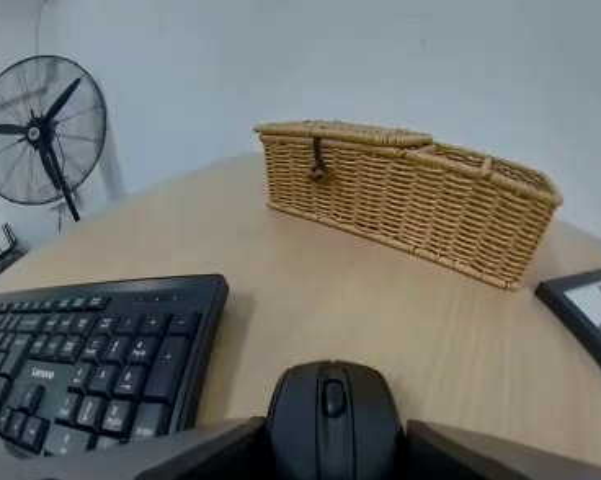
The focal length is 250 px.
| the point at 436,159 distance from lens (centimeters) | 17.4 |
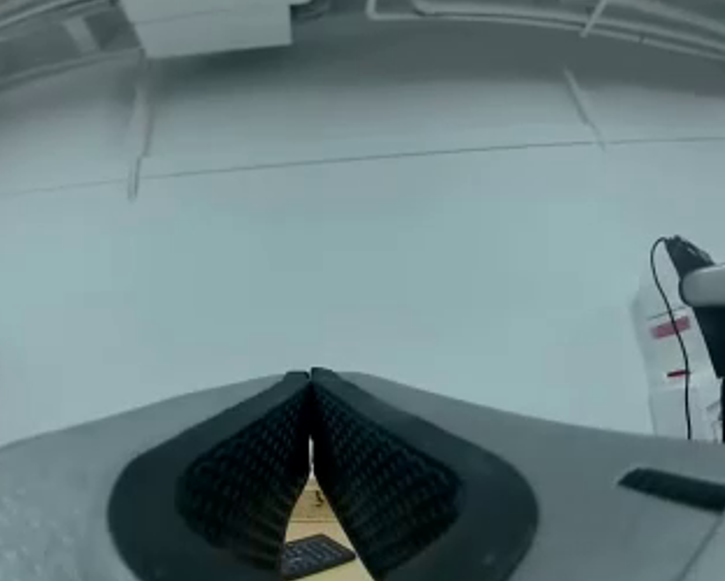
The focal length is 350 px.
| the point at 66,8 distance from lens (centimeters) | 109.5 |
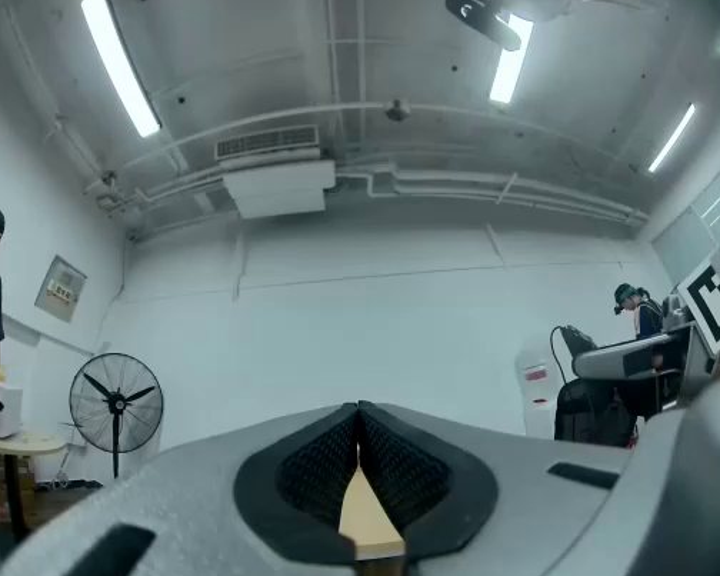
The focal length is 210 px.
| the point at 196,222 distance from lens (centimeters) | 207.4 |
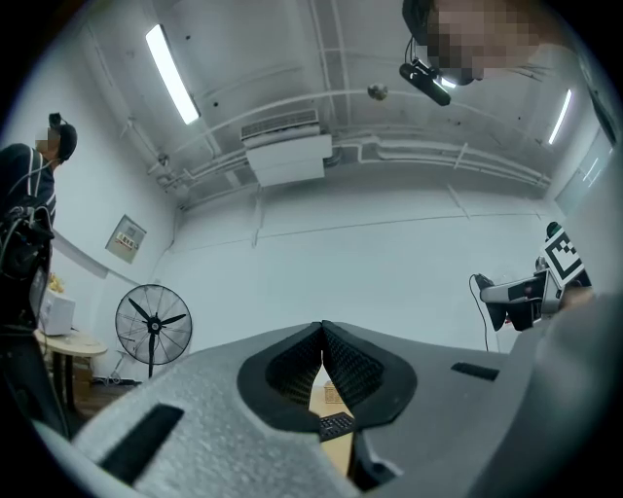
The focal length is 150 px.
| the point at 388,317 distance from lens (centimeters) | 99.5 |
